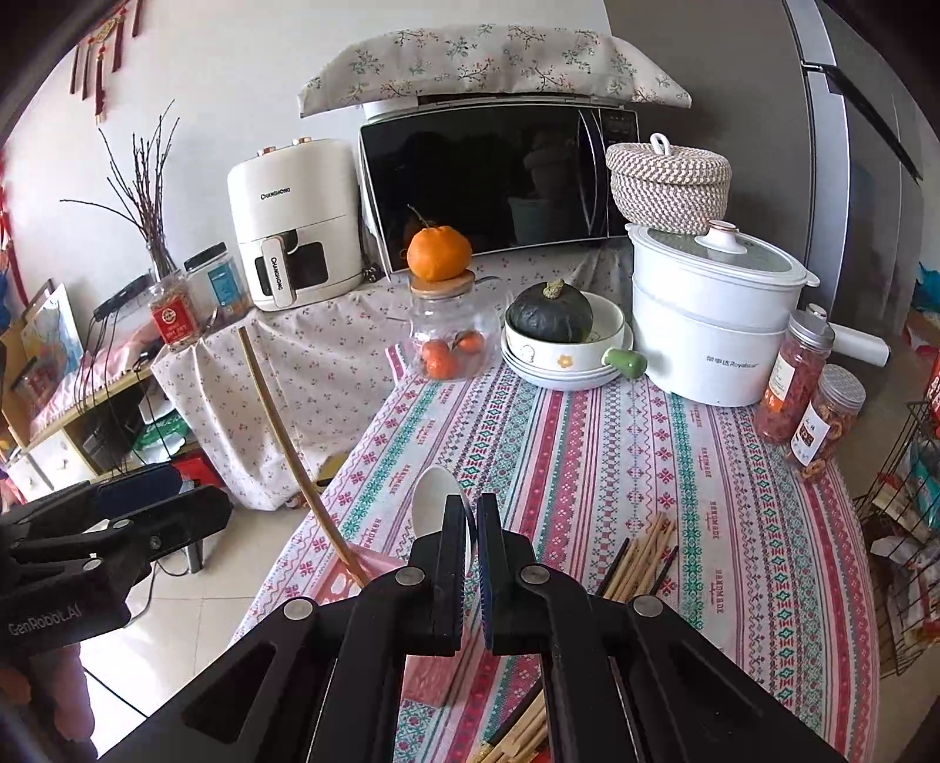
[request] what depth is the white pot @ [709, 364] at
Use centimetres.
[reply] ~32.6 cm.
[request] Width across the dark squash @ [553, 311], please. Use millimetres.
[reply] ~101 mm.
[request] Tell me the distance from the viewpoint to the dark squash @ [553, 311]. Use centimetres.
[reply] ~38.9 cm.
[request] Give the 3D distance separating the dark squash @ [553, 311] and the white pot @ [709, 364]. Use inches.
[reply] ~7.3 in.
